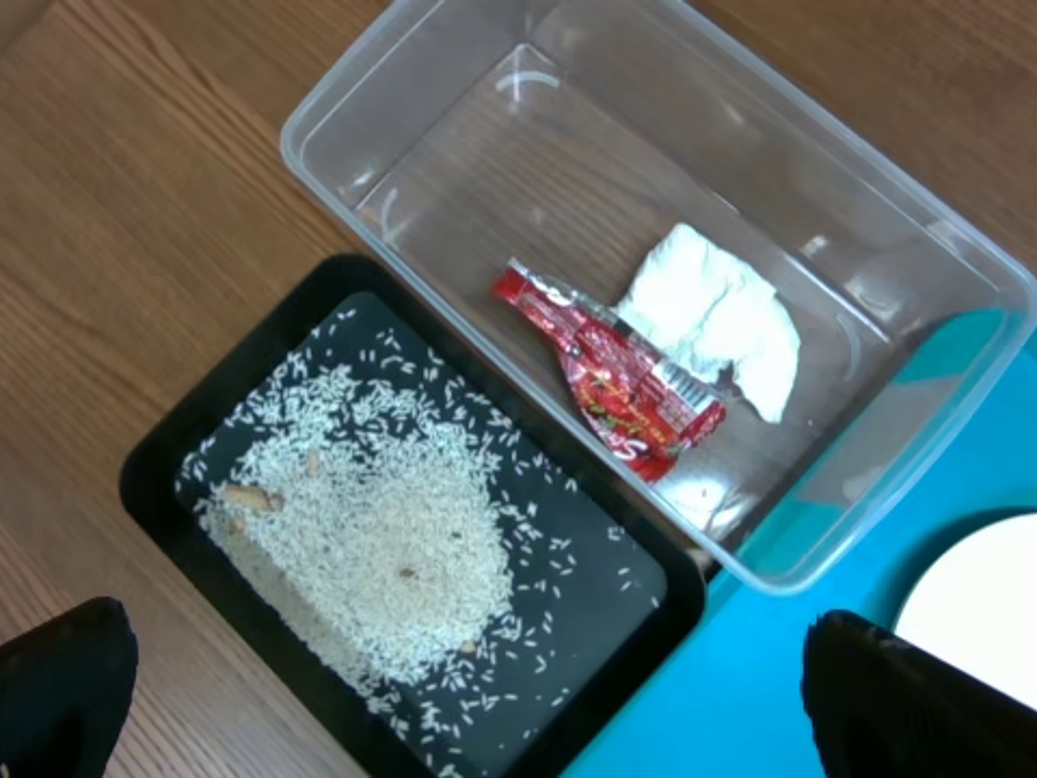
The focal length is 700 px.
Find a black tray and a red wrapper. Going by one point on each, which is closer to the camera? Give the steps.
Black tray: pixel (156, 498), depth: about 40.3 cm
Red wrapper: pixel (651, 409), depth: about 36.3 cm
Depths: 36.3 < 40.3
Closer to the camera: red wrapper
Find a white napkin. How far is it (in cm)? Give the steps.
Position in the image: (698, 305)
Opposite edges: (642, 267), (796, 368)
Size in the image = sqrt((796 - 642)^2 + (368 - 267)^2) = 184 px
Actual size: about 9.8 cm
Distance = focal length * actual size / size in the image = 700 * 9.8 / 184 = 37.3 cm
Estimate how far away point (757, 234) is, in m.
0.41
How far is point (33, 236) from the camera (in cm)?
44.4
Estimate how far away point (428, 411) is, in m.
0.41
